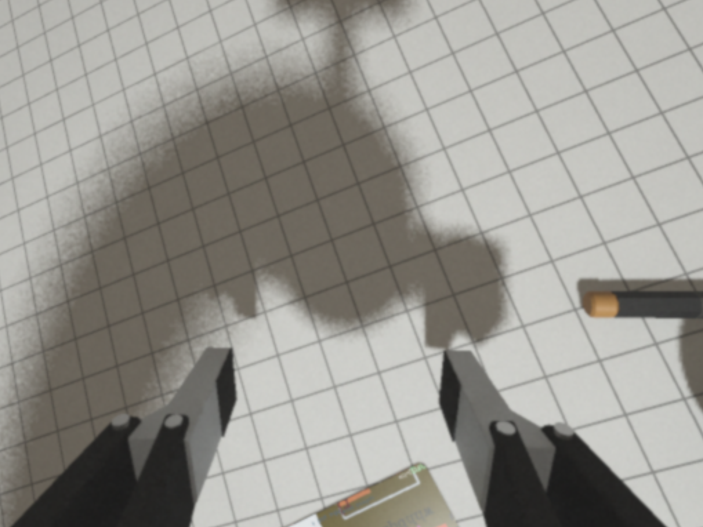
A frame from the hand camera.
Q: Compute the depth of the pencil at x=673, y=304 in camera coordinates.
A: I'd estimate 164 millimeters.
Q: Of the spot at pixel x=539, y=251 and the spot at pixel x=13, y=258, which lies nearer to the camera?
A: The spot at pixel x=539, y=251 sits closer.
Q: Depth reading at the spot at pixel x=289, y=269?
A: Depth: 198 millimeters.
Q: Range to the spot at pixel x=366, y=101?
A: That's 200 millimeters.
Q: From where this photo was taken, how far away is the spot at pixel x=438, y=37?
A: 197 millimeters.
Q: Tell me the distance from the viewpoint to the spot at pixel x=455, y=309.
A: Close to 185 millimeters.
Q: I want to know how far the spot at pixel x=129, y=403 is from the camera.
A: It's 203 millimeters away.
